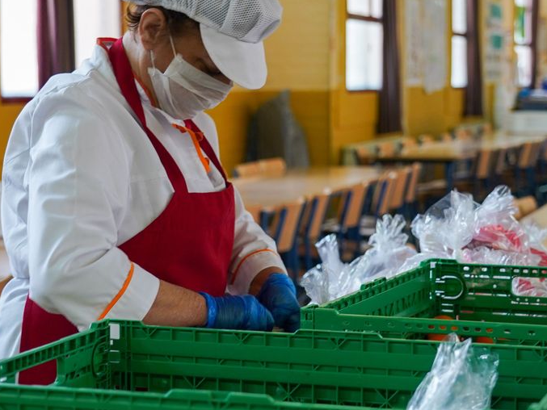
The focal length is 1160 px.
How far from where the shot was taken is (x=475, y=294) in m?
1.91

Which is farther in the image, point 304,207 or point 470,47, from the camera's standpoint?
point 470,47

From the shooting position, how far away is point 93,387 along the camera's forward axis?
55.1 inches

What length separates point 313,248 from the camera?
6.54 metres

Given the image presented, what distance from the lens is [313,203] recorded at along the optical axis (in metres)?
6.22

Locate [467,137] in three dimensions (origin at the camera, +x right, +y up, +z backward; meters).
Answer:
(1.63, 0.57, -9.68)

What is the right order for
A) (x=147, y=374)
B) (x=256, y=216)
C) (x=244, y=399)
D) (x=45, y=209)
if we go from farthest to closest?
(x=256, y=216) → (x=45, y=209) → (x=147, y=374) → (x=244, y=399)

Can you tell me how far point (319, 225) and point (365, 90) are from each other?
145 inches

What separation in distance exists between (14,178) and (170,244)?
268 mm

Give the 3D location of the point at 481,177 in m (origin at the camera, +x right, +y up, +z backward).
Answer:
(1.59, 0.21, -8.80)

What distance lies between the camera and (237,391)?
138cm

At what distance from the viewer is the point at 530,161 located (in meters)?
9.34

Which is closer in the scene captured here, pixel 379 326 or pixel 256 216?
pixel 379 326

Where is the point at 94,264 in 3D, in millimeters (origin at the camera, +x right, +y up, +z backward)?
(-259, -86, -1691)

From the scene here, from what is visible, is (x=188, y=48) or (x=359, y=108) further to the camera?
(x=359, y=108)

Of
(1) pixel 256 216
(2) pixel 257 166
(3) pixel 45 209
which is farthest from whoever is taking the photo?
(2) pixel 257 166

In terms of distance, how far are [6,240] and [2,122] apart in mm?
4498

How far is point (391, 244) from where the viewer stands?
7.94 ft

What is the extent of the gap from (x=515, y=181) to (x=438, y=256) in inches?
278

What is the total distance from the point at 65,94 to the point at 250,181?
540cm

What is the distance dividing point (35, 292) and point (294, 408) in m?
0.74

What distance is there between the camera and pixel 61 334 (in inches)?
72.5

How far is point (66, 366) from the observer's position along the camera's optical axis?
133 centimetres
